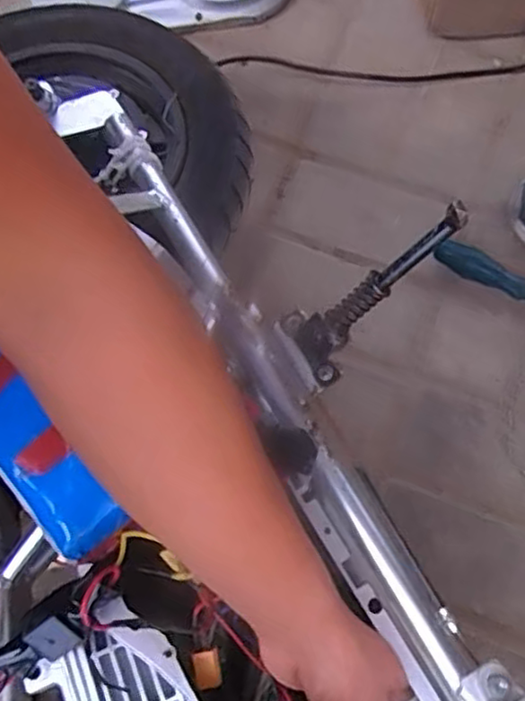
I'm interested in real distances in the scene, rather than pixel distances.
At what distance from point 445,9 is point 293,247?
1.039ft

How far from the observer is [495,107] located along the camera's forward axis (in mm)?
717

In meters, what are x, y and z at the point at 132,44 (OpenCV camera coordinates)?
(-0.118, -0.280, 0.614)

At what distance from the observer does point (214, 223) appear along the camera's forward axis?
0.546 meters

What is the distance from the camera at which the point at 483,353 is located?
25.00 inches

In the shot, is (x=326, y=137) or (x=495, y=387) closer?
(x=495, y=387)

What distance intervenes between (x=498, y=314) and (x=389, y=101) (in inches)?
10.67

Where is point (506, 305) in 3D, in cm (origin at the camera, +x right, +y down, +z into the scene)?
(24.8, -4.5, 64.4)

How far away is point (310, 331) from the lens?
0.404m

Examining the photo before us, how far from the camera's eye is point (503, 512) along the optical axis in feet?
1.927

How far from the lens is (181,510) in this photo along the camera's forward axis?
323 millimetres

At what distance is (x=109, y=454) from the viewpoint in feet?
1.034

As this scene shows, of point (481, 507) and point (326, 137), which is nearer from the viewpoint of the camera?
point (481, 507)

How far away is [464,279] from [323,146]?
21.8cm

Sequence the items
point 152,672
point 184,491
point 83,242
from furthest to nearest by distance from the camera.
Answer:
point 152,672
point 184,491
point 83,242

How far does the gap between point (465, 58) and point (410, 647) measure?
25.35 inches

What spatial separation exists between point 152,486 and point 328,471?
142mm

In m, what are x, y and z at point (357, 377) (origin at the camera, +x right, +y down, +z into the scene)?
(0.095, 0.028, 0.636)

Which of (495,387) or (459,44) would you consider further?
(459,44)

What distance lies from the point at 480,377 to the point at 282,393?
0.903ft

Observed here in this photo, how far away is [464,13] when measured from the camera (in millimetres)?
717

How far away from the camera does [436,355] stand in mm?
638

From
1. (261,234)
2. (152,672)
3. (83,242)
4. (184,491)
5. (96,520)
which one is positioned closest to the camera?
(83,242)
